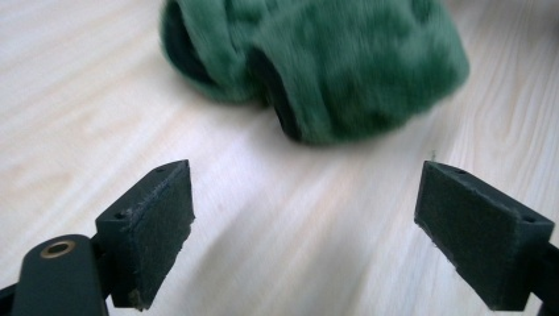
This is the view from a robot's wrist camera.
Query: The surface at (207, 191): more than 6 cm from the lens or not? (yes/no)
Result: yes
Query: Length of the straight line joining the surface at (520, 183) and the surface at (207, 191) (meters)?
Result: Just about 0.157 m.
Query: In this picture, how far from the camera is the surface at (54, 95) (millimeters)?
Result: Roughly 153 mm from the viewpoint.
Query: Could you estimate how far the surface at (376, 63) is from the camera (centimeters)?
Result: I'd estimate 11.6 cm.
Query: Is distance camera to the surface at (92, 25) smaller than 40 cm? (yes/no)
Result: yes
